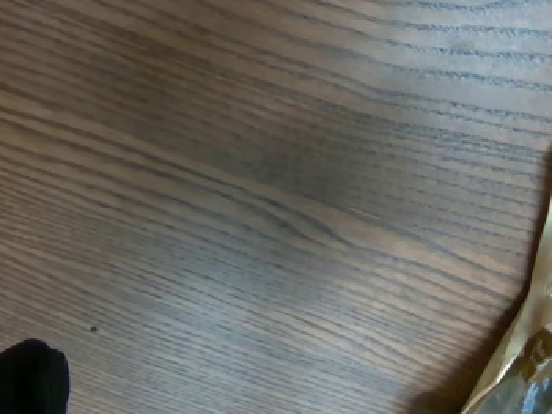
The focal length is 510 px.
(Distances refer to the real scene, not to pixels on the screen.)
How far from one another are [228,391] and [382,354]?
3.02 inches

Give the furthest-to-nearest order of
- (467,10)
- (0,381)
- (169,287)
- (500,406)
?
(169,287)
(500,406)
(467,10)
(0,381)

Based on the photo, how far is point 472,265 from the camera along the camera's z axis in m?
0.216

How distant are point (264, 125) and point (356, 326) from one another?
100 millimetres

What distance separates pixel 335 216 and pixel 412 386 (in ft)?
0.304

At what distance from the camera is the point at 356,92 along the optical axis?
19.7 centimetres

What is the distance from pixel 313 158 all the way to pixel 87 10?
0.344 ft

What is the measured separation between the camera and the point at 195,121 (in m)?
0.209

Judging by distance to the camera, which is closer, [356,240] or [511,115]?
[511,115]

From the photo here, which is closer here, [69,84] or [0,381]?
[0,381]

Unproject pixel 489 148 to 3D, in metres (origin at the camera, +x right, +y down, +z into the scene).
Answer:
(0.086, -0.023, 0.198)

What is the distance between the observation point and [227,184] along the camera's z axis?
0.709 ft

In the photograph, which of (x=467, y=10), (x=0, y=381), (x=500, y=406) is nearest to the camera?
(x=0, y=381)

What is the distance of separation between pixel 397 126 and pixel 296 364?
12.0cm

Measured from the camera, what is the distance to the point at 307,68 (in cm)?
19.6

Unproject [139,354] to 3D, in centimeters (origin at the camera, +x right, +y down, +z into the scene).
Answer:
(-6.5, 7.0, 25.0)

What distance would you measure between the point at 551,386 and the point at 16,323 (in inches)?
9.33

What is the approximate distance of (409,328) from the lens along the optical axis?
0.753 ft

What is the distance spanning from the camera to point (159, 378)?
253 mm

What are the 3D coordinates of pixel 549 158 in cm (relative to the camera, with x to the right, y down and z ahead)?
(11.0, -1.9, 19.7)

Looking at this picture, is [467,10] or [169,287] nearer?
[467,10]

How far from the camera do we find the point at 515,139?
19.6 cm

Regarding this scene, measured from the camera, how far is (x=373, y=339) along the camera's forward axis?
0.233 meters
